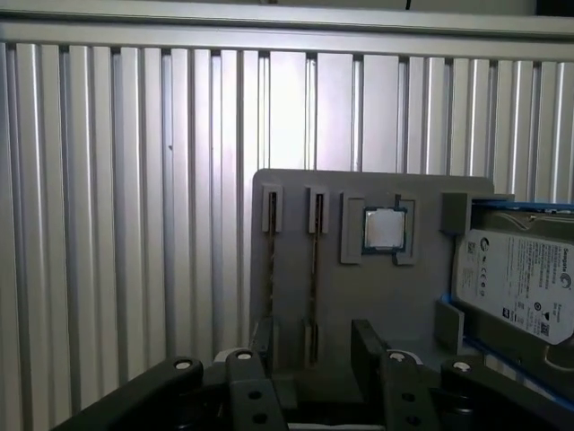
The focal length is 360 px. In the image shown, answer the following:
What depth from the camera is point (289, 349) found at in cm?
29.9

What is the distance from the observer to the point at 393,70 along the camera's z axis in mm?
297

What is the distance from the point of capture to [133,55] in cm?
28.3

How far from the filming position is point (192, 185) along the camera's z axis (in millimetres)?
294

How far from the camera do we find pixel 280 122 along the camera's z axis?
294 millimetres

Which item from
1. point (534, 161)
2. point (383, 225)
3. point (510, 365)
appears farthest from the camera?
point (534, 161)

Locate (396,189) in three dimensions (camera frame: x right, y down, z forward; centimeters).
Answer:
(9.1, -2.6, 29.5)

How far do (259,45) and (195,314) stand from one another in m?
0.231

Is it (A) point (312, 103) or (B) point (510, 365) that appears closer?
(B) point (510, 365)

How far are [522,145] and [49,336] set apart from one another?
0.439m

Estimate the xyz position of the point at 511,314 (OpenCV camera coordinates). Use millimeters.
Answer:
(147, 62, 230)

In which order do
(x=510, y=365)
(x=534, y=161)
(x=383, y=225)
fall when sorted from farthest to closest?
1. (x=534, y=161)
2. (x=383, y=225)
3. (x=510, y=365)

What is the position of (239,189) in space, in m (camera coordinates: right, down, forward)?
(-0.040, -0.026, 0.296)

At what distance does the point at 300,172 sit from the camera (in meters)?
0.289

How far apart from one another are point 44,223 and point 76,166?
0.177ft

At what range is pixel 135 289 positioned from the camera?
297mm

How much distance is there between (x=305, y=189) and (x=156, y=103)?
0.140 m

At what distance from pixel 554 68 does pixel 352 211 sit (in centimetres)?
22.1

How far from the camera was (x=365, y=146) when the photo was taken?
0.300 m

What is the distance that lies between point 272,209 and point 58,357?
22.1 cm

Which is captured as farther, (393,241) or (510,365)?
(393,241)

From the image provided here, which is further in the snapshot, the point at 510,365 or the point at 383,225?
the point at 383,225

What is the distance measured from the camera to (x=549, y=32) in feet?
0.986
